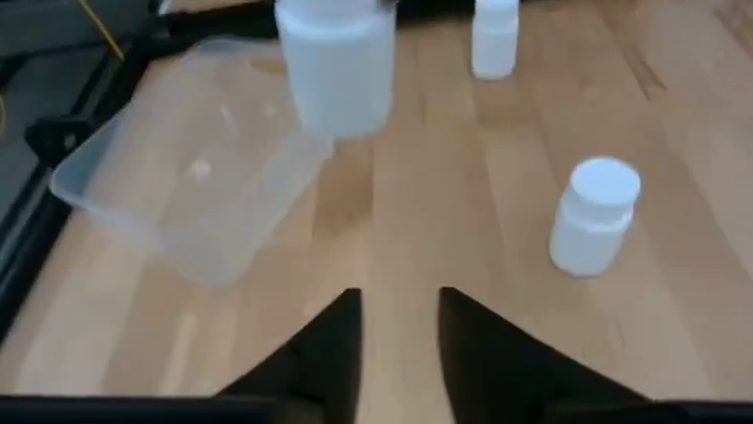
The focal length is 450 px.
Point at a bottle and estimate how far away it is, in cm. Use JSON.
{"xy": [594, 215], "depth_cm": 24.7}
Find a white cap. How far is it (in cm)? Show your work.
Location: (501, 13)
Edge pixels: (475, 3), (517, 7)
Apparent size = √((517 - 475)² + (7 - 3)²) = 42 px
Actual size ≈ 3.4 cm
Distance from the camera = focal length · actual size / apparent size = 450 · 3.4 / 42 = 36.4 cm
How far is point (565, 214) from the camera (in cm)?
26.4
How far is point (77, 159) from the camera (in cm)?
33.8
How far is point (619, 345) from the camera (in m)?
0.259
